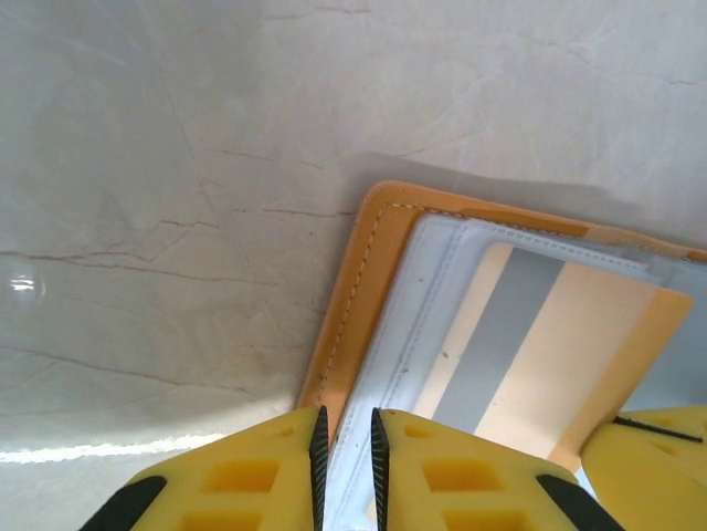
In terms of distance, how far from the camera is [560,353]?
10.4 centimetres

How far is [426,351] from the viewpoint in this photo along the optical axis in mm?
99

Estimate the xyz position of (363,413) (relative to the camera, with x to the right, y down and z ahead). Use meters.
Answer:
(0.004, 0.035, 0.103)

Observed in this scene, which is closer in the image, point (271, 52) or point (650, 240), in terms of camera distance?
point (271, 52)

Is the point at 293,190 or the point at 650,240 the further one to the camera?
the point at 650,240

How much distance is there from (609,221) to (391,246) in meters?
0.066

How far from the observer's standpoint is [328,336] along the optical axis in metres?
0.094

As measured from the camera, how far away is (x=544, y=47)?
8.4 centimetres

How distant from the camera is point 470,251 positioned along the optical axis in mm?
90

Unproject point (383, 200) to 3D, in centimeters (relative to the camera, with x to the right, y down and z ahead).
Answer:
(0.7, -1.3, 8.4)

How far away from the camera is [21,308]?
71 mm

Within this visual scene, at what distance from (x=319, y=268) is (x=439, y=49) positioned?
1.82 inches

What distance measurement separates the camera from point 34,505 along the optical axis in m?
0.089

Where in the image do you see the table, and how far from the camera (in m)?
[166, 166], 0.070 m

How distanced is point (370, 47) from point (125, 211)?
0.049 m

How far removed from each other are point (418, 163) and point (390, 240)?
0.016 metres

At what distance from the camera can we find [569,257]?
3.72 inches
